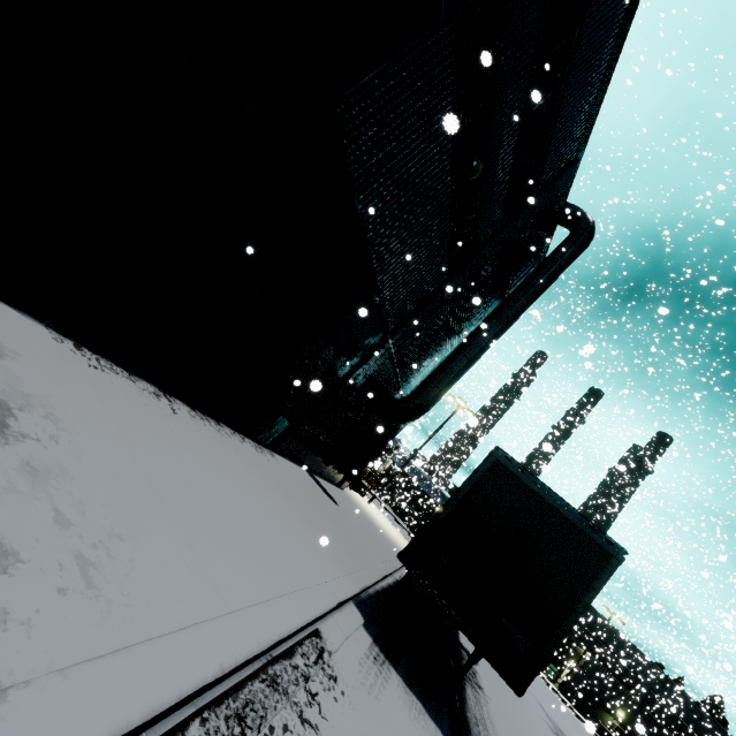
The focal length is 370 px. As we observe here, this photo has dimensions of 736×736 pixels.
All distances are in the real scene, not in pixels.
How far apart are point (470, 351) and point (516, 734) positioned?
434 inches

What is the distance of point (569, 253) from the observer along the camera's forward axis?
15.2 meters

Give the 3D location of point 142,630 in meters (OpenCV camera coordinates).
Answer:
(-1.36, 1.58, 2.22)

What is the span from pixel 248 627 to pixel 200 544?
912 millimetres

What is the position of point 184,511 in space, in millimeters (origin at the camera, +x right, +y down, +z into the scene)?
(-1876, 1478, 3778)

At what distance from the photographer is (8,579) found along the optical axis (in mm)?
1818

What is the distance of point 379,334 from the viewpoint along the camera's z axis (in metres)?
11.5

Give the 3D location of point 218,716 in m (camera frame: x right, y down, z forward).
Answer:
(-0.98, 2.30, 2.42)

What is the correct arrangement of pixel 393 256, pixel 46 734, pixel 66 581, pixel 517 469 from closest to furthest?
pixel 46 734 < pixel 66 581 < pixel 517 469 < pixel 393 256

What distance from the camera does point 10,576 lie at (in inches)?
72.5

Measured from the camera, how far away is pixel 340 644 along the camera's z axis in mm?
4860

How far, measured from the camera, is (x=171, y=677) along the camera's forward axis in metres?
2.09

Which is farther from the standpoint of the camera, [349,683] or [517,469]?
[517,469]

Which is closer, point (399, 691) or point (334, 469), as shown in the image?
point (399, 691)

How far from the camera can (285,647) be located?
146 inches

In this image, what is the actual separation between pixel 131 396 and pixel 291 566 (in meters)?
3.19

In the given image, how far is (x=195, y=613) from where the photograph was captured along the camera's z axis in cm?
271

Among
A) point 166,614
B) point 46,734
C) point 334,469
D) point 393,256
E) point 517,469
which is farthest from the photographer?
point 334,469

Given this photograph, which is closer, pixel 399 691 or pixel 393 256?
pixel 399 691

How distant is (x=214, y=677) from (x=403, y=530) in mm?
43179

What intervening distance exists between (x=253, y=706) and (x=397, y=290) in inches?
367

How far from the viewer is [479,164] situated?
921 centimetres

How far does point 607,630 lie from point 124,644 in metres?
61.8
